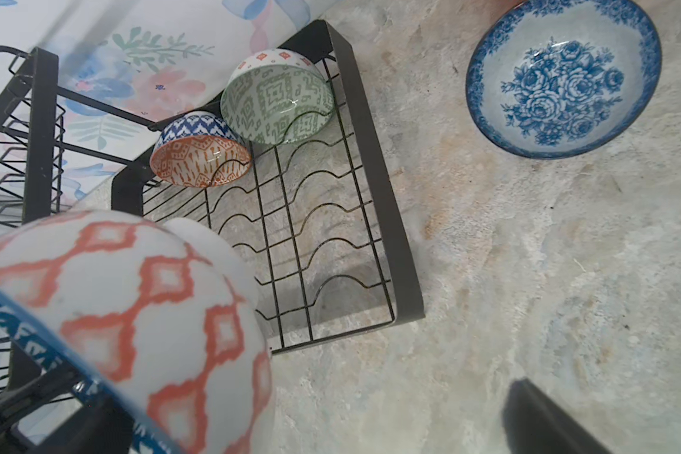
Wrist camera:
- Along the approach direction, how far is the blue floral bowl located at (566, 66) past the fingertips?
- Still 25.5 centimetres.
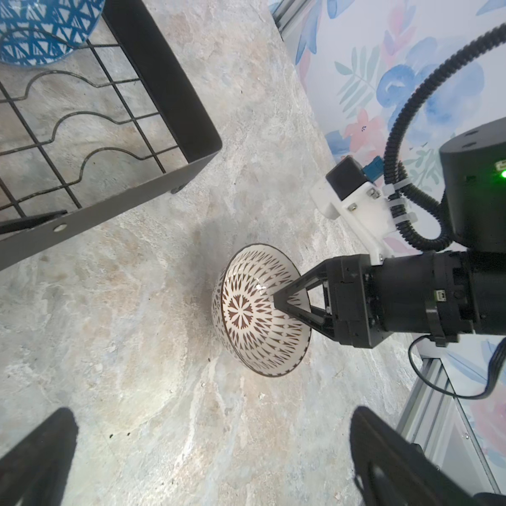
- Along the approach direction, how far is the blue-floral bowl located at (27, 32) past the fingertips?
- Still 23.3 centimetres.
